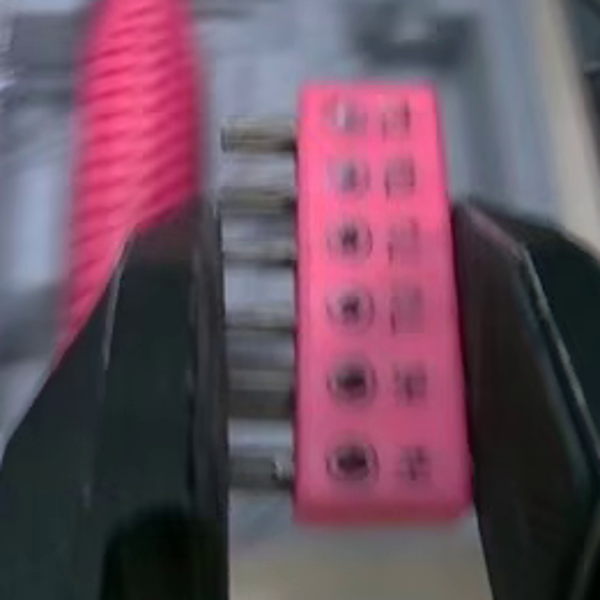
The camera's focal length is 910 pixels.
Operator: width of the pink bit holder at (378,300)?
Robot: 0.6 inches
